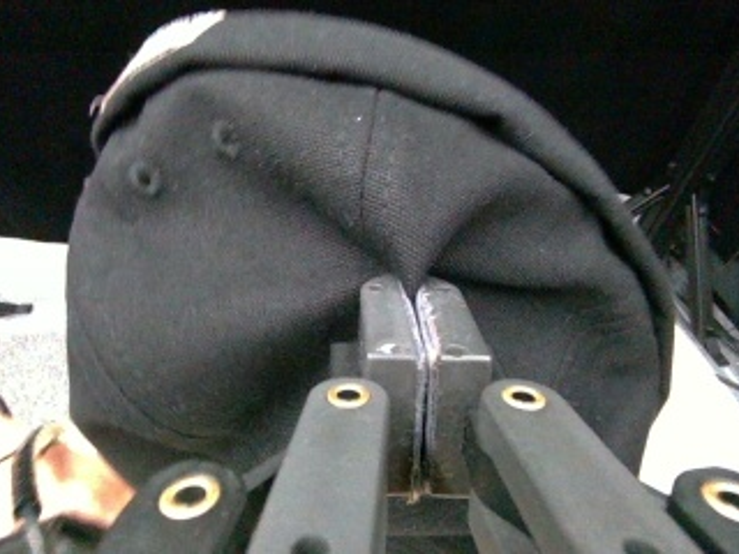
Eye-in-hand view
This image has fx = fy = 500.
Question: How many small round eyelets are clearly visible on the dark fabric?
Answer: Two eyelets.

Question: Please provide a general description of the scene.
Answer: A two-jawed gripper is holding a dark fabric cap, which fills much of the view. Pale surfaces are visible on either side, and the background at the top is very dark. Part of a tan and black object appears at the lower left, and some dark, thin structures appear at the right.

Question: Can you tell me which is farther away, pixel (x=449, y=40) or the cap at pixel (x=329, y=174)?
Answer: pixel (x=449, y=40)

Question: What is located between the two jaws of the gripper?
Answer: A fold of dark fabric from a cap is pinched between the gripper's jaws.

